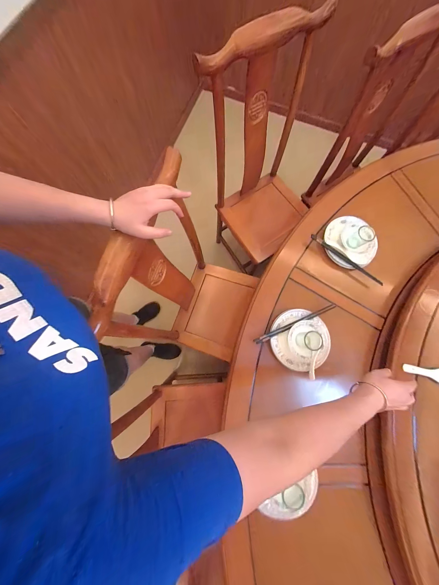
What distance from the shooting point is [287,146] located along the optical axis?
1403 millimetres

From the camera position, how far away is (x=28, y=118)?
2.083 ft

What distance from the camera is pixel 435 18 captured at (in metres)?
0.556

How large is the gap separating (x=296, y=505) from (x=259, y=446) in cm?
32.9

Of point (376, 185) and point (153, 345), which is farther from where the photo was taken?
point (153, 345)

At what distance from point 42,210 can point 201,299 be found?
2.285 ft

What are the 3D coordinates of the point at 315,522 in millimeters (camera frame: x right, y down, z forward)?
(322, 776, 664)

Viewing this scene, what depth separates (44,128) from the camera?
0.686m

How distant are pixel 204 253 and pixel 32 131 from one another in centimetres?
84.6

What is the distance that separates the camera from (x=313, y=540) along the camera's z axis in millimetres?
626

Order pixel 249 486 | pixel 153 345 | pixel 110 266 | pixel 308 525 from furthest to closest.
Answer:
1. pixel 153 345
2. pixel 308 525
3. pixel 110 266
4. pixel 249 486

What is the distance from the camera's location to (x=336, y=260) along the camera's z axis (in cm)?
62.3

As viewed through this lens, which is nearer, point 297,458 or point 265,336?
point 297,458

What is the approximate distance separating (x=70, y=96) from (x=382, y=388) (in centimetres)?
130.6

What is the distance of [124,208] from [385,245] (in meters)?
0.798

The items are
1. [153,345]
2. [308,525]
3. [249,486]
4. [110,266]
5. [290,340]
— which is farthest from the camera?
[153,345]

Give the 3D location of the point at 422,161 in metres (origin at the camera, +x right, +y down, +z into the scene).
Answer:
(0.721, -0.467, 0.701)

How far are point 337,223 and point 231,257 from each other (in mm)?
741

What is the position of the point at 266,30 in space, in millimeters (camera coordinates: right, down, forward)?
(131, -730, 550)

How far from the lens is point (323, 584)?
50.9 cm

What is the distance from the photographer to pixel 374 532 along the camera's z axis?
0.568 metres

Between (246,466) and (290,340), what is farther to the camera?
(290,340)

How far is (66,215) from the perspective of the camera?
34.3 cm
